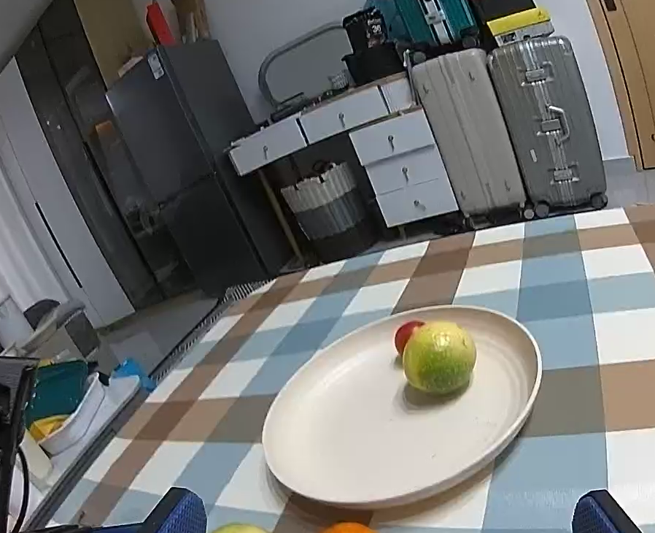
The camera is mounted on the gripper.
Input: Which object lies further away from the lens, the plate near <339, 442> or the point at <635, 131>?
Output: The point at <635, 131>
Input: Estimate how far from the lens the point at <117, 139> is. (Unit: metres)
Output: 2.52 m
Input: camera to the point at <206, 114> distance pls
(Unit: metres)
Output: 2.21 m
